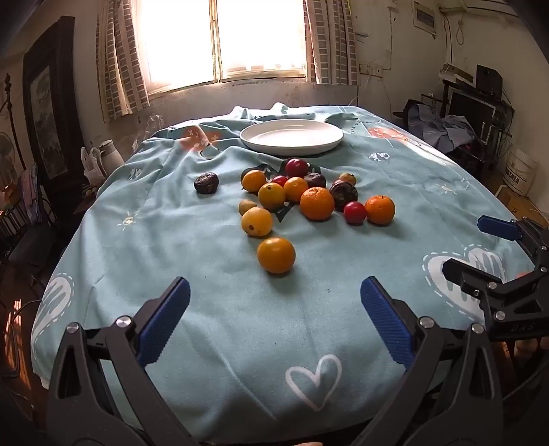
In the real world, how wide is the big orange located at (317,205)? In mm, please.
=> Around 46 mm across.
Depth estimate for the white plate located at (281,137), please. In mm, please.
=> Maybe 530 mm.
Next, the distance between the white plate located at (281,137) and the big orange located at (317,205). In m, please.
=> Around 0.333 m, point to point.
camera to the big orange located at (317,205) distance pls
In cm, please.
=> It's about 26.4 cm away.
